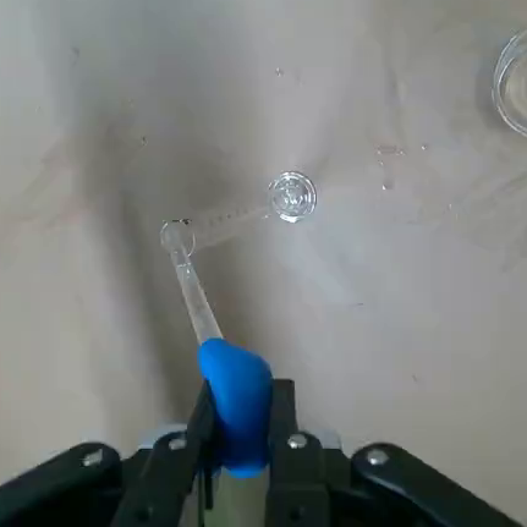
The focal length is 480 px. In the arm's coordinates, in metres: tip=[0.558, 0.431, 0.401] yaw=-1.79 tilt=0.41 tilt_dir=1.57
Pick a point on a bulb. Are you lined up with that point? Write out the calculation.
Bulb: at (236, 394)
Going straight down, the gripper lands at: (412, 217)
Error right in the image ≈ 0.006 m, ignoring height (the point only appears left of the landing spot because of the viewpoint)
Error up in the image ≈ 0.015 m, ignoring height (the point only appears below the landing spot because of the viewpoint)
Image right, in the arm's axes = (cos(yaw), sin(yaw)) = (cos(-1.79), sin(-1.79)) = (-0.217, -0.976)
Image up, in the arm's axes = (-sin(yaw), cos(yaw)) = (0.976, -0.217)
Move = error right · image right + error up · image up = 0.006 · (-0.217, -0.976) + 0.015 · (0.976, -0.217) = (0.013, -0.009) m
Target = tip + move = (0.558, 0.431) + (0.013, -0.009) = (0.571, 0.422) m
Length of the move = √(0.013² + (-0.009)²) = 0.016 m
Lined up (within 0.02 m)? 0.016 < 0.02, so yes
